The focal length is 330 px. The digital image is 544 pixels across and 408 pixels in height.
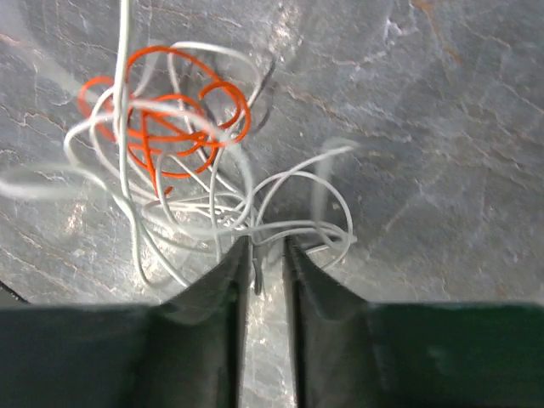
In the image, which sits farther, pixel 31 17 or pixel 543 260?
pixel 31 17

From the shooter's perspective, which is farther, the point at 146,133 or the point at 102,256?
the point at 102,256

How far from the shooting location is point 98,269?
0.209 meters

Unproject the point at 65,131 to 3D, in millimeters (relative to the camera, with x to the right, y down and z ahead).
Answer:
(-107, -38, 172)

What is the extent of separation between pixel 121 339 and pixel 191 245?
14.5 centimetres

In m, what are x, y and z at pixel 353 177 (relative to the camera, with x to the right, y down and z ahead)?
(0.034, -0.011, 0.135)

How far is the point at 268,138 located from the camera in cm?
13.9

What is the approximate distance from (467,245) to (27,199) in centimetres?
24.0

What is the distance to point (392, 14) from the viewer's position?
10.9 centimetres

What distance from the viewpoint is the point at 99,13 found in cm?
13.9

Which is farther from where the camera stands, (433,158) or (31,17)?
(31,17)

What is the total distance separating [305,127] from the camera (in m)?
0.133

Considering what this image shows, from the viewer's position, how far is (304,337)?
9.4 centimetres

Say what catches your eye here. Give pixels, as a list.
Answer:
- white cable (229, 183)
- red-orange cable (173, 96)

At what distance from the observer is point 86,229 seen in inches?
7.77

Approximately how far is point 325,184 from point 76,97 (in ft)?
0.418

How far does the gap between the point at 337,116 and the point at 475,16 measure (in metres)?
0.052

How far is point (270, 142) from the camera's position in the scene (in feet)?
0.459
